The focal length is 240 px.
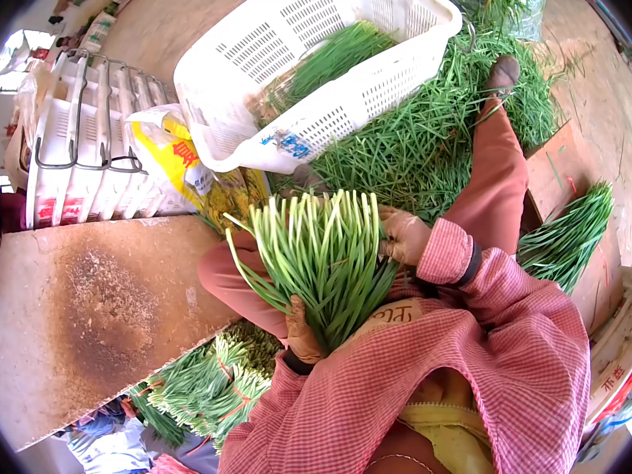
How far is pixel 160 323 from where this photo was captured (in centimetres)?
42.6

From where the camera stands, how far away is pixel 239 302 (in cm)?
42.8

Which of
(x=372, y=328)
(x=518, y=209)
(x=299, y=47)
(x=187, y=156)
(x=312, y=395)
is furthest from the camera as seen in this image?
(x=299, y=47)

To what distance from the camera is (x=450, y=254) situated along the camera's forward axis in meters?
0.261

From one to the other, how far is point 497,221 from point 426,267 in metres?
0.190

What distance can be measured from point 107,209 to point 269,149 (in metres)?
0.451

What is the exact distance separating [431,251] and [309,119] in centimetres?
38.1

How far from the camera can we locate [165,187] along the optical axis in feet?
1.617

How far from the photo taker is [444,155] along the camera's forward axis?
56.0cm

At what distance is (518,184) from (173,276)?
77.3 centimetres

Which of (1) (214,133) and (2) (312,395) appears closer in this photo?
(2) (312,395)

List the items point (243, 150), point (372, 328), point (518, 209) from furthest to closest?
point (243, 150) > point (518, 209) > point (372, 328)

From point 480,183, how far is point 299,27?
0.748 meters

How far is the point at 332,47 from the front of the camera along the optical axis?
64.3 centimetres

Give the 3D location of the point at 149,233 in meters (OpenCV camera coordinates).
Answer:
(-0.461, -0.012, 0.559)

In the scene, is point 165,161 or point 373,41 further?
point 373,41

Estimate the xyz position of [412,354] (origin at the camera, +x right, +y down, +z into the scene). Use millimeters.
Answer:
(100, 122, 216)

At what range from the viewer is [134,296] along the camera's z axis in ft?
1.337

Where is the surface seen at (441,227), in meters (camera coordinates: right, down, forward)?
(0.160, -0.012, 0.280)

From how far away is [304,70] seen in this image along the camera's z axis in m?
0.711

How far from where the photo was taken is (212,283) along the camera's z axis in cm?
42.3

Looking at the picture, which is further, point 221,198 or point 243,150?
point 221,198

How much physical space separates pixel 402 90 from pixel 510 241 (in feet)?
1.496
